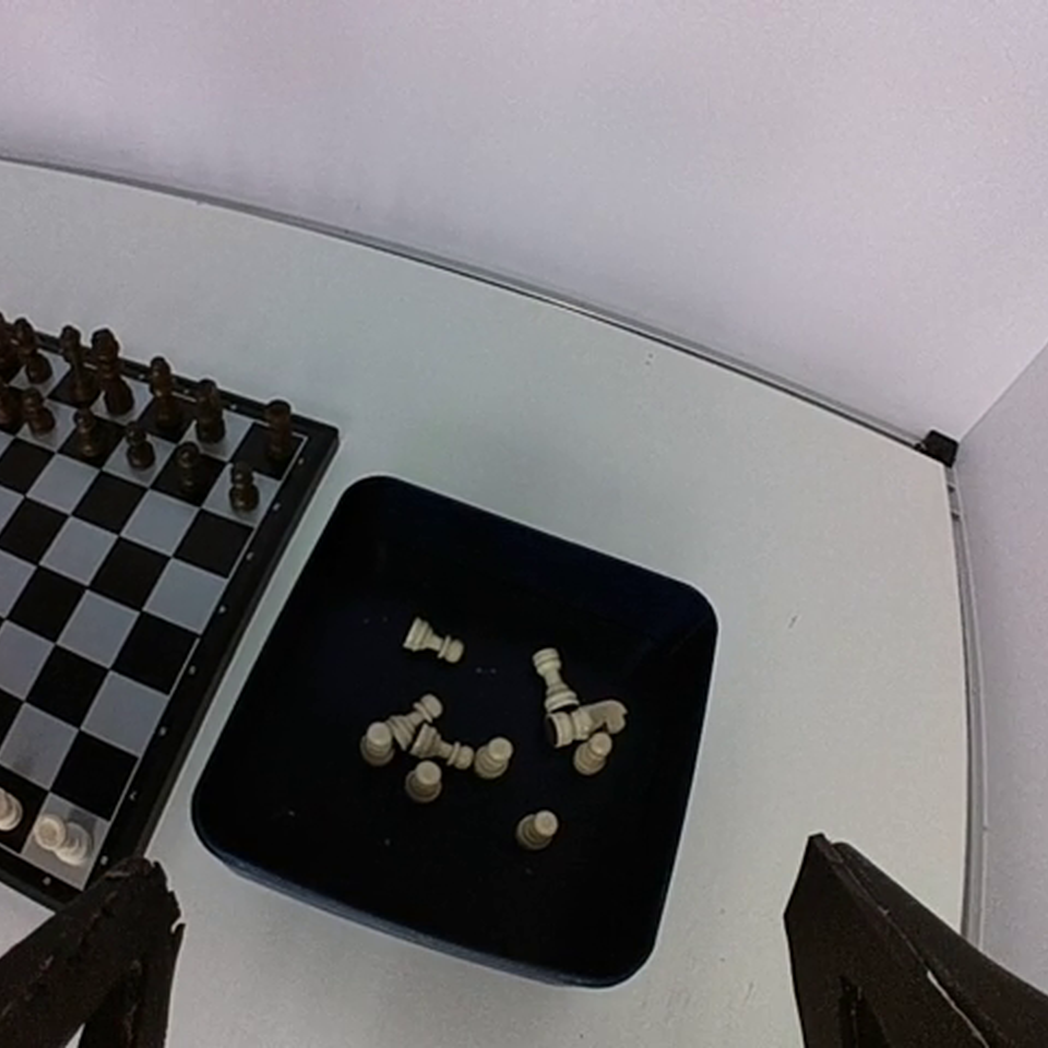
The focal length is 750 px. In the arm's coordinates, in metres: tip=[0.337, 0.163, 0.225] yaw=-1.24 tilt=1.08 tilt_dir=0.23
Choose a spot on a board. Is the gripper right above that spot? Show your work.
Board: at (38, 605)
Going straight down, the gripper lands at: (387, 957)
Error right in the image ≈ -0.179 m
Error up in the image ≈ 0.141 m
Image right, in the arm's axes = (cos(yaw), sin(yaw)) = (cos(-1.24), sin(-1.24)) = (0.325, -0.946)
Image up, in the arm's axes = (-sin(yaw), cos(yaw)) = (0.946, 0.325)
Move = error right * image right + error up * image up = -0.179 * (0.325, -0.946) + 0.141 * (0.946, 0.325) = (0.075, 0.215) m
Target = tip + move = (0.337, 0.163) + (0.075, 0.215) = (0.412, 0.378) m
Distance to move = sqrt(0.075^2 + 0.215^2) = 0.228 m
Lined up (within 0.02 m)? 0.228 >= 0.02, so no
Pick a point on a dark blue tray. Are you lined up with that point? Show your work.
Dark blue tray: at (315, 824)
Going straight down, the gripper lands at: (387, 957)
Error right in the image ≈ -0.033 m
Error up in the image ≈ 0.057 m
Image right, in the arm's axes = (cos(yaw), sin(yaw)) = (cos(-1.24), sin(-1.24)) = (0.325, -0.946)
Image up, in the arm's axes = (-sin(yaw), cos(yaw)) = (0.946, 0.325)
Move = error right * image right + error up * image up = -0.033 * (0.325, -0.946) + 0.057 * (0.946, 0.325) = (0.043, 0.050) m
Target = tip + move = (0.337, 0.163) + (0.043, 0.050) = (0.380, 0.213) m
Distance to move = sqrt(0.043^2 + 0.050^2) = 0.066 m
Lined up (within 0.02 m)? 0.066 >= 0.02, so no
